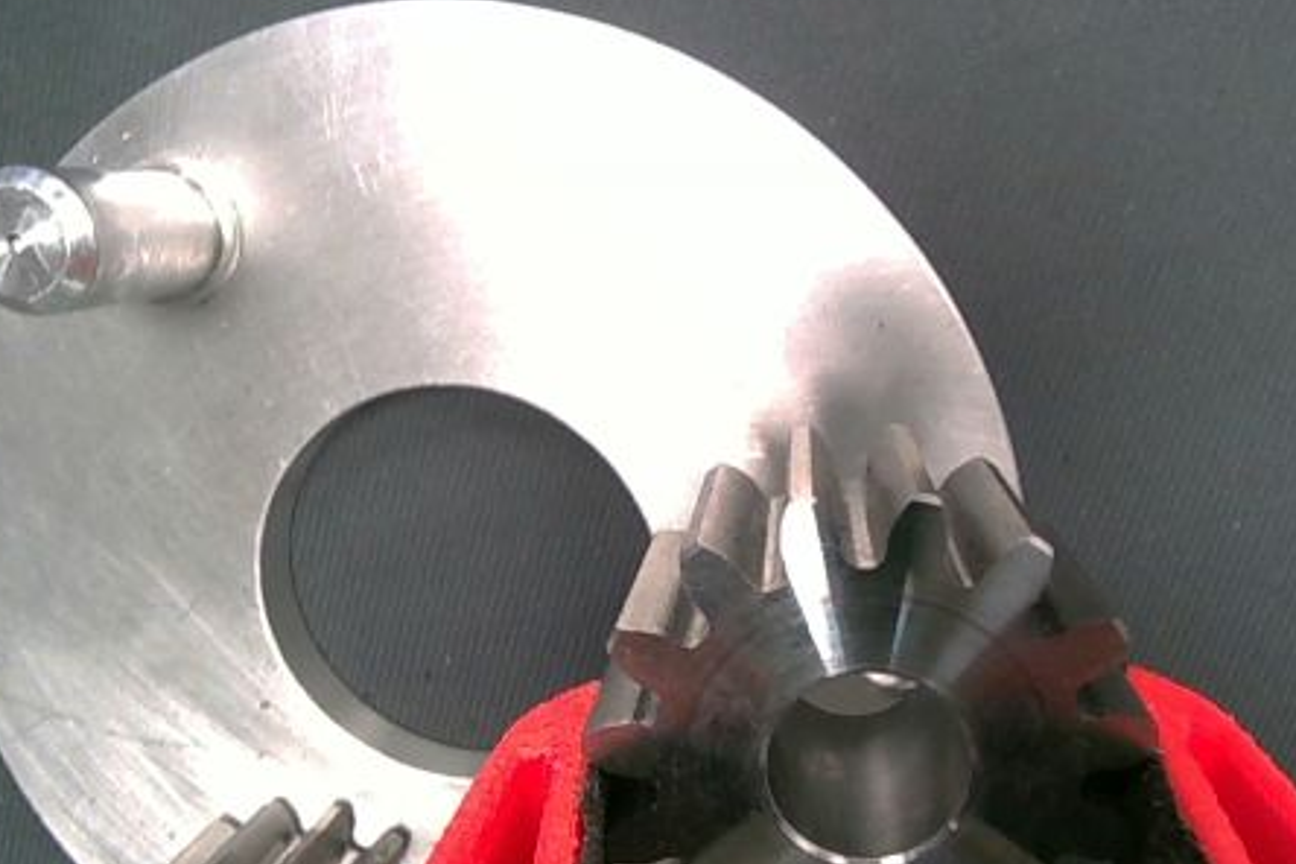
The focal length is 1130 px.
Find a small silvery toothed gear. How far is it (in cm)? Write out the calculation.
Position in the image: (871, 713)
Edges: (616, 629), (1121, 821)
Apparent size = sqrt((1121 - 616)**2 + (821 - 629)**2) = 540 px
Real size ~ 4.0 cm
Distance = focal length * real size / apparent size = 1130 * 4.0 / 540 = 8.4 cm
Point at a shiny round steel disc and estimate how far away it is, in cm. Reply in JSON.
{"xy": [506, 199], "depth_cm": 12.9}
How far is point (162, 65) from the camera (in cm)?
13.7
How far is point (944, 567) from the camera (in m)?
0.08
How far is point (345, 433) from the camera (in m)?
0.14
